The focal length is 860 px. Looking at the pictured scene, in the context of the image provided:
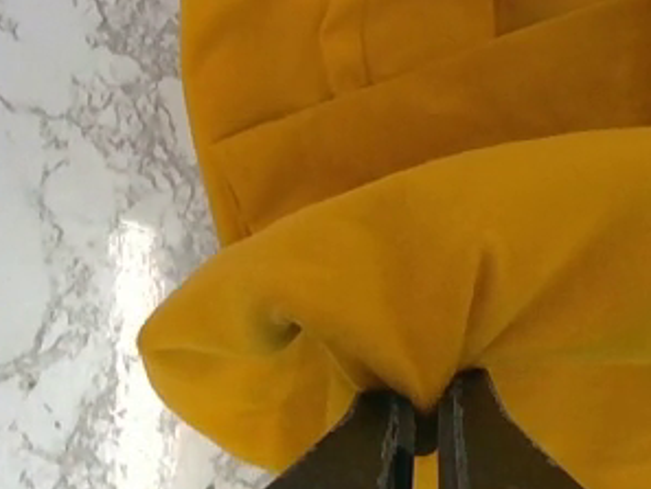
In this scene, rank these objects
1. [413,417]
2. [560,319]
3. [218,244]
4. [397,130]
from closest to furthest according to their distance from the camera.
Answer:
[413,417] < [560,319] < [397,130] < [218,244]

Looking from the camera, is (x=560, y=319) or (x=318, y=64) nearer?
(x=560, y=319)

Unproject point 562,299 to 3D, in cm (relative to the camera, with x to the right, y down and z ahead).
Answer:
(4.0, 0.9, 14.0)

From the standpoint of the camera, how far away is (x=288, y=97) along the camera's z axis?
25.2 centimetres

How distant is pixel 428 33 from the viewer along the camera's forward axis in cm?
24.9

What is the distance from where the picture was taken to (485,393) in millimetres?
116

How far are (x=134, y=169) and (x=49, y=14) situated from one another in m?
0.051

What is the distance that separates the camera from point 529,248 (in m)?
0.136

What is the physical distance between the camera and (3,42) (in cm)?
26.4

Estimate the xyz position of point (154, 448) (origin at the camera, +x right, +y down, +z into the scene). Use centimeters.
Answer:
(-5.2, 6.3, 27.4)

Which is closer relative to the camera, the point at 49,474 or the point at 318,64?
the point at 318,64

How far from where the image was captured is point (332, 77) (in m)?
0.250

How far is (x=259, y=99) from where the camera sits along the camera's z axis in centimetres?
25.2

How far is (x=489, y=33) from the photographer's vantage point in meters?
0.250

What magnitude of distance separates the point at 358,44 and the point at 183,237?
0.078 meters

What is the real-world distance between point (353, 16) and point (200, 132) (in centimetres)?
5.5

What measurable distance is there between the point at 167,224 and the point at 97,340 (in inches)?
1.63

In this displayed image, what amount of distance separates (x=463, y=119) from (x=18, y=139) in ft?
0.429

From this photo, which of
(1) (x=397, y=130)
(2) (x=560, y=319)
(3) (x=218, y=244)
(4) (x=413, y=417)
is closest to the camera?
(4) (x=413, y=417)

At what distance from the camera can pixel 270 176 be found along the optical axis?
248 mm

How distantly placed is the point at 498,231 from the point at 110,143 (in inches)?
6.38

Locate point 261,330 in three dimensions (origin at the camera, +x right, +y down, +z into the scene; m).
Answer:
(-0.010, 0.014, 0.147)

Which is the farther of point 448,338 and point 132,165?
point 132,165
